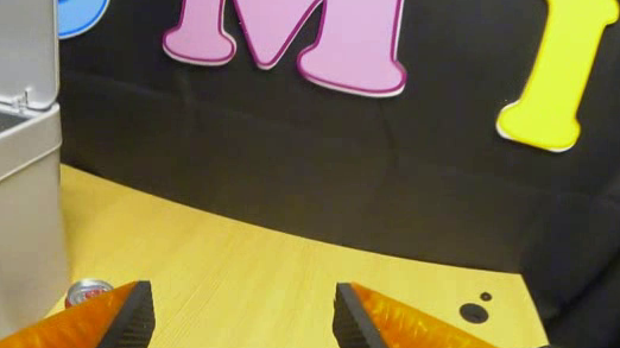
### Given the spot at pixel <4, 190> and the spot at pixel <120, 244>, return the one farther from the camera. Answer in a sentence.
Of the spot at pixel <4, 190> and the spot at pixel <120, 244>, the one with the larger depth is the spot at pixel <120, 244>.

### Along the viewing direction, how far away is the wooden desktop located at <252, 295>? Answer in a sentence.
The range from the camera to the wooden desktop located at <252, 295> is 53 cm.

### In this photo, does the spot at pixel <347, 73> lie less than 100 cm from the point the shot was taken from? (yes/no)
Yes

### Which is the closer of the two, the spot at pixel <21, 308> or the spot at pixel <126, 152>? Answer in a sentence.
In the comparison between the spot at pixel <21, 308> and the spot at pixel <126, 152>, the closer to the camera is the spot at pixel <21, 308>.

### What is the direct line distance between the spot at pixel <533, 1> and the wooden desktop located at <252, 295>? Answer in a sentence.
The spot at pixel <533, 1> and the wooden desktop located at <252, 295> are 62 cm apart.

